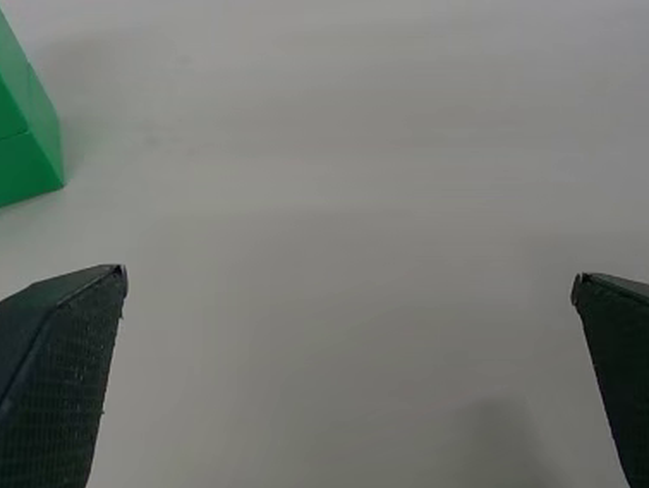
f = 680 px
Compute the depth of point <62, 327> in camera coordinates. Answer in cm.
7.5
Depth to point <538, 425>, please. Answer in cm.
10.5
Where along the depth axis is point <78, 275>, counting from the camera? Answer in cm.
9.2
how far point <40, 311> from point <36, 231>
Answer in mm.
102
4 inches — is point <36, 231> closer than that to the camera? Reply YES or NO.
NO.
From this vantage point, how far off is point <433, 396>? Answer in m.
0.113
